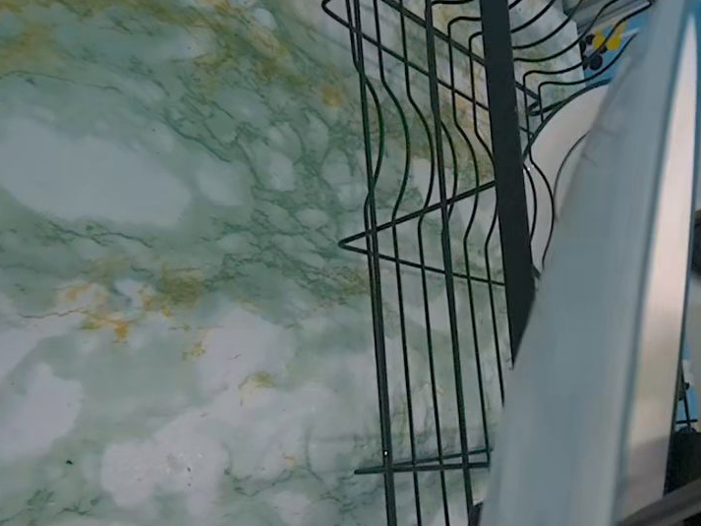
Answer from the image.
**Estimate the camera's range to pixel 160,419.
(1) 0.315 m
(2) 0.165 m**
(1)

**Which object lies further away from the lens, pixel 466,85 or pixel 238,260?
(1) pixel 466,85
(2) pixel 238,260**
(1)

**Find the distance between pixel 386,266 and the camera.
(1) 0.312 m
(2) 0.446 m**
(2)

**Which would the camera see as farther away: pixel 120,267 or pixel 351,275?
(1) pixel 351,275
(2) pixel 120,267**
(1)

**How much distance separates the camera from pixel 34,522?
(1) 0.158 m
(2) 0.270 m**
(2)

